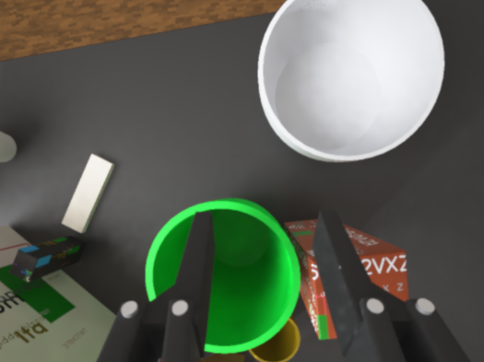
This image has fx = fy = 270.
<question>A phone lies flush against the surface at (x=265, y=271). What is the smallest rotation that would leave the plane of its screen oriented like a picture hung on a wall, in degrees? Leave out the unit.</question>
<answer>4</answer>
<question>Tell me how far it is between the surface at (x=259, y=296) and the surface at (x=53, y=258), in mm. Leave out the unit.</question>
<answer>191</answer>
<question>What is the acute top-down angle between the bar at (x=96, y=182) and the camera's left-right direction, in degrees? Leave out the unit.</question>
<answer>64</answer>
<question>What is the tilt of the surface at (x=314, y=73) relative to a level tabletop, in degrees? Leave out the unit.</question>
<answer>0</answer>
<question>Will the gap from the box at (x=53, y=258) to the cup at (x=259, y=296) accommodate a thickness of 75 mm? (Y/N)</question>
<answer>Y.</answer>
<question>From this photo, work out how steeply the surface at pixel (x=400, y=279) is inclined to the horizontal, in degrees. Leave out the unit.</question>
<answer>0</answer>
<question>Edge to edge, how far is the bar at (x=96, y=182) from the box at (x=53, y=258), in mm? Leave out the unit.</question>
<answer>10</answer>
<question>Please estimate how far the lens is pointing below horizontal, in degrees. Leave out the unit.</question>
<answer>87</answer>
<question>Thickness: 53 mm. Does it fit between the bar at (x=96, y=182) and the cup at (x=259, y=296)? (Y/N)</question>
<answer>Y.</answer>
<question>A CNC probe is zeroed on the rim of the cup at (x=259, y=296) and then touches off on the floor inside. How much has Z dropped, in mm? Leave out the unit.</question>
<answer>132</answer>
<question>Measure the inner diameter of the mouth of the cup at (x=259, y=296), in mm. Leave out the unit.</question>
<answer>78</answer>
